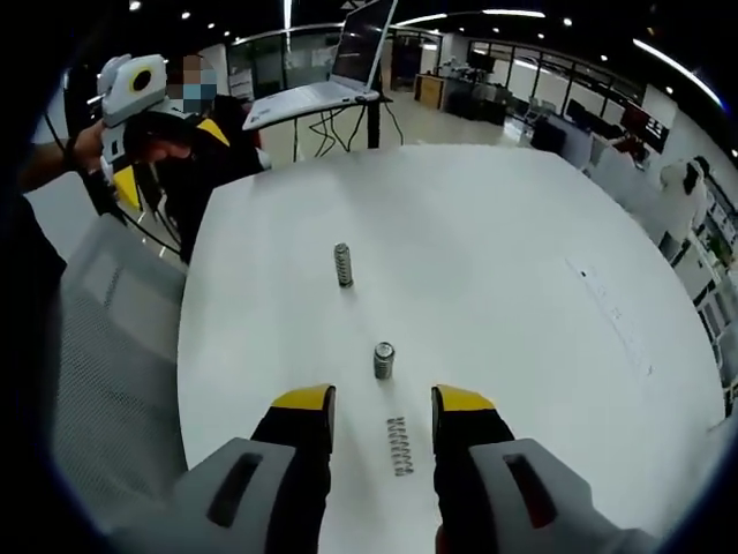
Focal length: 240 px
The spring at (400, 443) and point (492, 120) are 520.8cm apart.
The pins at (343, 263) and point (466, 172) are 39.2cm apart.
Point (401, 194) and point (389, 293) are 21.0cm apart.
